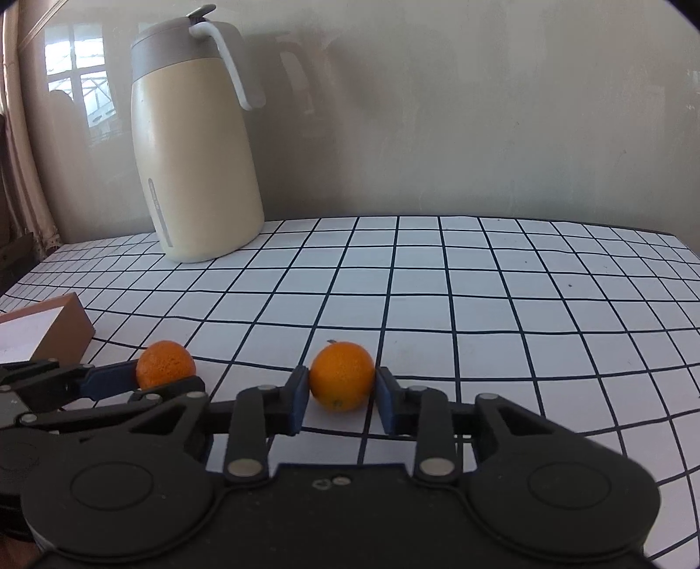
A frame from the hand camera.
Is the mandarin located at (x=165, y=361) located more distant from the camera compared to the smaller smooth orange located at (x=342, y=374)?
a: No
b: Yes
b
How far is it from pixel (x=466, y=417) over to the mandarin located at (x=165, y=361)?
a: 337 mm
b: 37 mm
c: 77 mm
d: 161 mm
d
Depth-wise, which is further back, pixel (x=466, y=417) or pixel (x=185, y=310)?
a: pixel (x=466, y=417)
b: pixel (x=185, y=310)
b
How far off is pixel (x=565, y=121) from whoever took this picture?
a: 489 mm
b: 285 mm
b
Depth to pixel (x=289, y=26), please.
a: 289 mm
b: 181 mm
a
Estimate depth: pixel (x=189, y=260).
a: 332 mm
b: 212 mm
a
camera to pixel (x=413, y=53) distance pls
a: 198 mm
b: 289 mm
b
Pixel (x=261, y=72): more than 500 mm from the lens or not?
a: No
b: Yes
a
